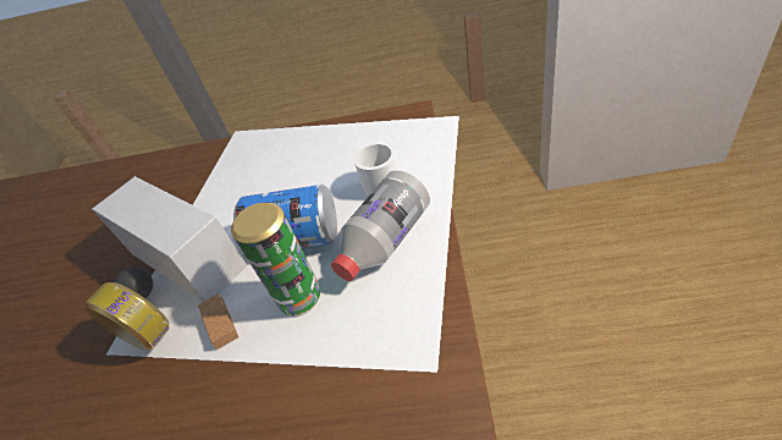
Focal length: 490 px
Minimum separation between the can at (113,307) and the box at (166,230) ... 4.3 centimetres
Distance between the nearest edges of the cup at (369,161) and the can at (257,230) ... 14.0 centimetres
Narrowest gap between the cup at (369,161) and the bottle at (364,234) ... 0.5 centimetres
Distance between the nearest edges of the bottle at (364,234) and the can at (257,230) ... 2.1 centimetres
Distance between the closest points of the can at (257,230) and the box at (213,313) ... 5.2 centimetres
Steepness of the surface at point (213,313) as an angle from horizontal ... 0°
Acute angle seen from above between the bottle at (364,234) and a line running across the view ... 57°
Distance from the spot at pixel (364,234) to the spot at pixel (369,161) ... 15.9 centimetres
